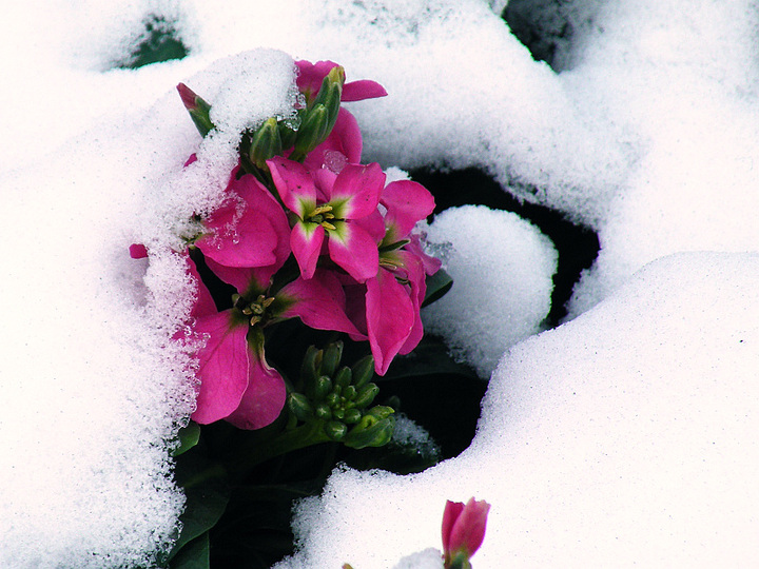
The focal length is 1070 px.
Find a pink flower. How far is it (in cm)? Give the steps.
Location: (397, 275)
Endpoints: (383, 374), (410, 182)
Span in the image = √((410 − 383)² + (374 − 182)²) = 194 px
Real span ≈ 4.3 cm
Depth = focal length × real span ÷ span in the image = 1070 × 4.3 ÷ 194 = 23.7 cm
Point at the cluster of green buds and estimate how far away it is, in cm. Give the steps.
Location: (280, 126)
Endpoints: (198, 131), (335, 116)
Span in the image = √((335 − 198)² + (131 − 116)²) = 138 px
Real span ≈ 2.9 cm
Depth = focal length × real span ÷ span in the image = 1070 × 2.9 ÷ 138 = 22.5 cm
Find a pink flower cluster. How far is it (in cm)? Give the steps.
Location: (307, 260)
Endpoints: (212, 422), (383, 90)
Span in the image = √((383 − 212)² + (422 − 90)²) = 373 px
Real span ≈ 7.9 cm
Depth = focal length × real span ÷ span in the image = 1070 × 7.9 ÷ 373 = 22.7 cm
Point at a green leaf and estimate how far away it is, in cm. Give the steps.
Location: (199, 495)
Endpoints: (172, 558), (203, 449)
Span in the image = √((203 − 172)² + (558 − 449)²) = 113 px
Real span ≈ 2.6 cm
Depth = focal length × real span ÷ span in the image = 1070 × 2.6 ÷ 113 = 24.6 cm
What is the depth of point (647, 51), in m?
0.341
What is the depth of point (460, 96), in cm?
31.1
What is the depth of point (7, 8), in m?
0.335
